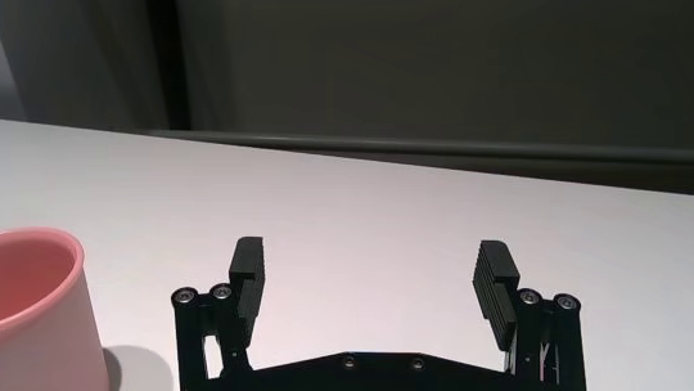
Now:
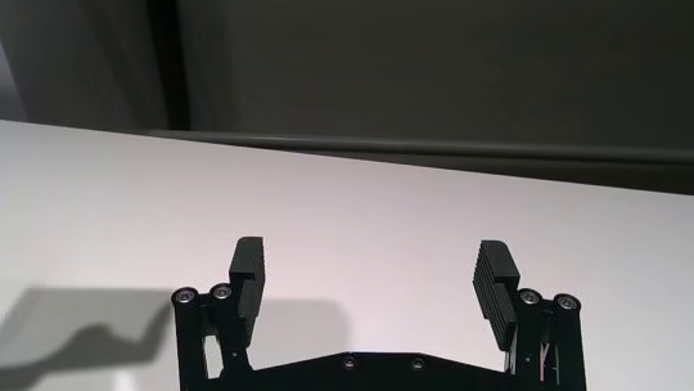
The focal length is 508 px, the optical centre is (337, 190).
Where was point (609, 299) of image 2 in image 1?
[610, 299]
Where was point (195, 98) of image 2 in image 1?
[195, 98]
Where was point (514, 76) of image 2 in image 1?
[514, 76]
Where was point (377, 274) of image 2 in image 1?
[376, 274]
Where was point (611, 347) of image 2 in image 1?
[611, 348]
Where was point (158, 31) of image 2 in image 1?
[158, 31]
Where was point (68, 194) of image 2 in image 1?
[67, 194]
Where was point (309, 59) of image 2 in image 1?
[309, 59]
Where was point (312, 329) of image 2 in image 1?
[312, 330]
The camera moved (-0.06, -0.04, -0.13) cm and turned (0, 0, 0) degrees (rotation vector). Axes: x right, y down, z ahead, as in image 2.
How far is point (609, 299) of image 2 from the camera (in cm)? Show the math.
In image 1: (610, 299)
Lens distortion: small
Corrected for the turn = (610, 299) rotated by (0, 0, 0) degrees = (610, 299)
Disparity in x = 610 - 609 = 1 px, too small to triangulate
Depth: about 31.4 cm
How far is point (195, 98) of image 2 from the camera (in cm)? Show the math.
In image 1: (195, 98)
Lens distortion: small
Corrected for the turn = (195, 98) rotated by (0, 0, 0) degrees = (195, 98)
Disparity in x = 195 - 195 = 0 px, too small to triangulate
Depth: about 99.0 cm
